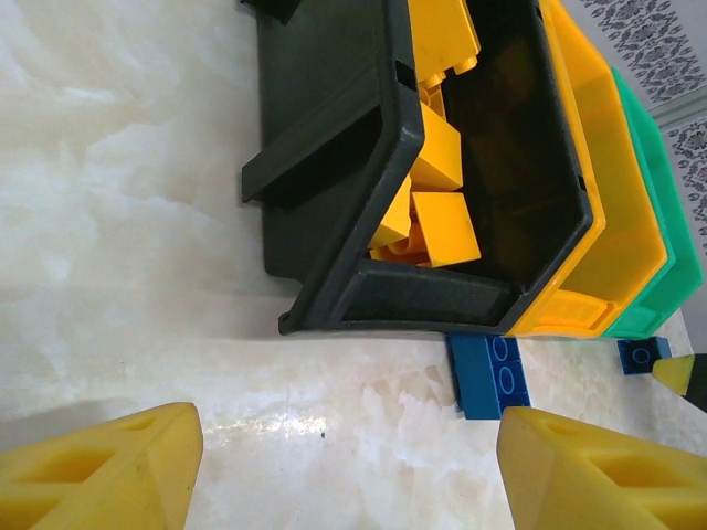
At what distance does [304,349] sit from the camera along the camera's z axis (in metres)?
0.162

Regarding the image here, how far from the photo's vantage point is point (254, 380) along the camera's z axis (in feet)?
0.477

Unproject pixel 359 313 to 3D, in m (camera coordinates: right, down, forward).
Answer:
(0.004, 0.014, 0.139)

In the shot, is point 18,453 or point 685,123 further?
point 685,123

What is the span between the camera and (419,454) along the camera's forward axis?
0.621 feet

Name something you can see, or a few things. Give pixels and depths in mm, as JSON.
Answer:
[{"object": "flat blue lego", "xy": [492, 373], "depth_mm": 201}, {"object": "black bin", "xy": [320, 178], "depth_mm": 135}]

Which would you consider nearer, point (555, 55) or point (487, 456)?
point (555, 55)

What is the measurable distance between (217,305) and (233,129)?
0.069 meters

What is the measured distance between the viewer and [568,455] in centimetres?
6.9

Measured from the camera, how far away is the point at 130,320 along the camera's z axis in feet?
0.407

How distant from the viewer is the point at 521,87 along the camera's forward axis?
199 mm

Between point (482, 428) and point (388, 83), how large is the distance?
7.31 inches

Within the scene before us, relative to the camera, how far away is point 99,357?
0.116m

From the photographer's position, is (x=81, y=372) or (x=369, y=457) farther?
(x=369, y=457)

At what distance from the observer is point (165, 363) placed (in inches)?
5.02

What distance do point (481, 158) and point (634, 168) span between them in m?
0.128

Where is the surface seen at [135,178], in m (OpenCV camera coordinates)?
(-0.066, -0.028, 0.135)

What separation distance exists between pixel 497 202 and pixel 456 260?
0.041 meters
